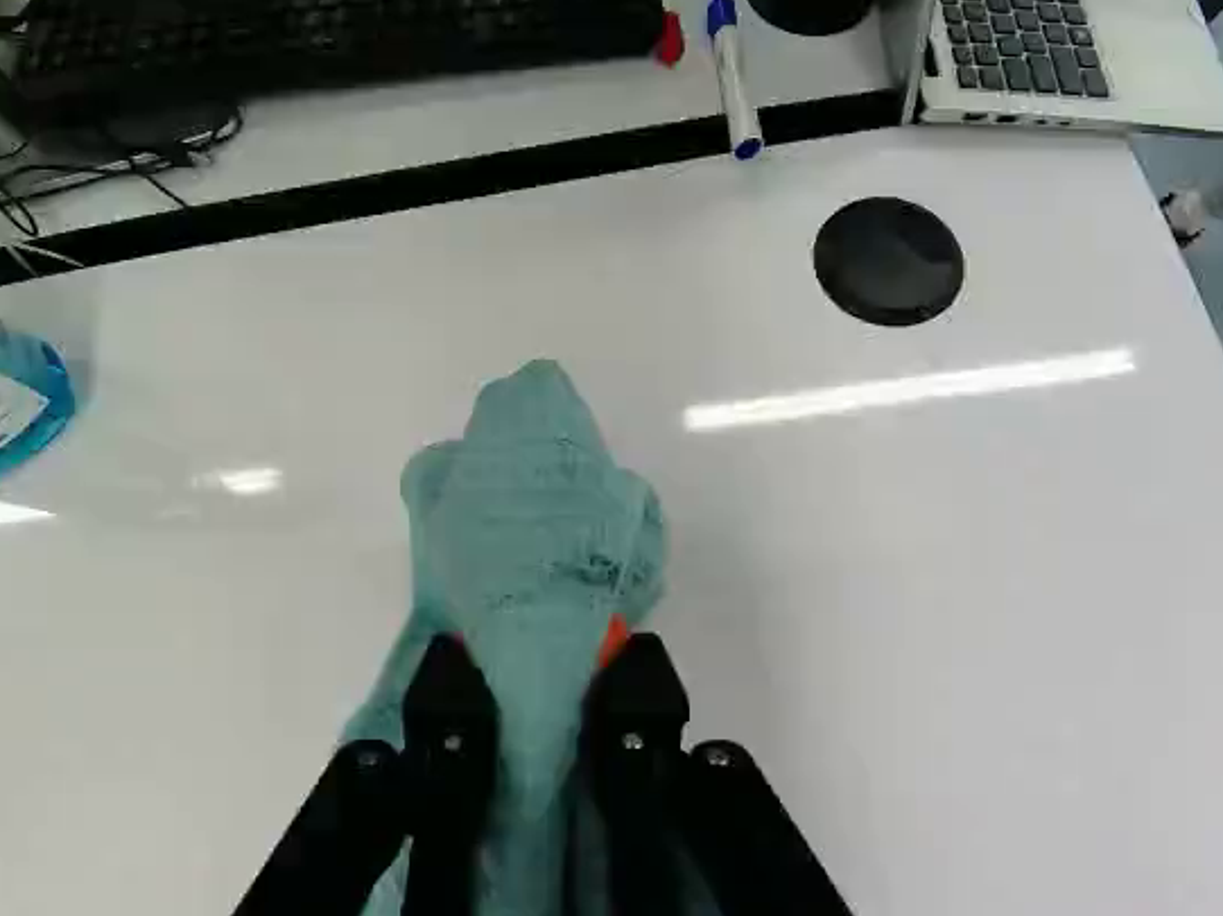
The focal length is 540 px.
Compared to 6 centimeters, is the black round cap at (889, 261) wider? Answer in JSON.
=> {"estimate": true}
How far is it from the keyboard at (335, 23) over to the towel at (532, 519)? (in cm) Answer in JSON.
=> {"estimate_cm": 40.6}
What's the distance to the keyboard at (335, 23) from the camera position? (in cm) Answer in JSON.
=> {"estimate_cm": 34.6}
